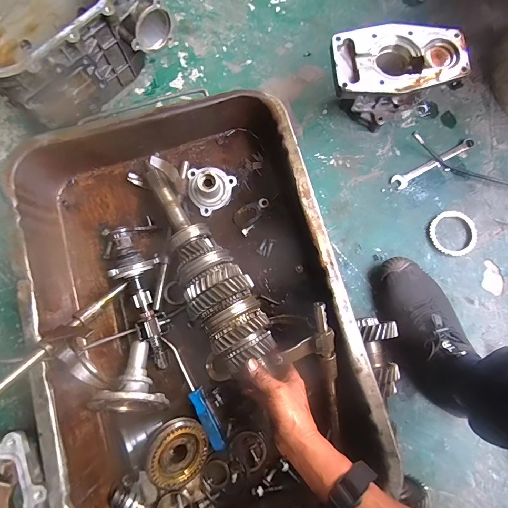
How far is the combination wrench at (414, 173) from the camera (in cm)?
58.8
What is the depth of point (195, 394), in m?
0.503
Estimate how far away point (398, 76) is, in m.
0.496
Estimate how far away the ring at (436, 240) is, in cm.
56.4
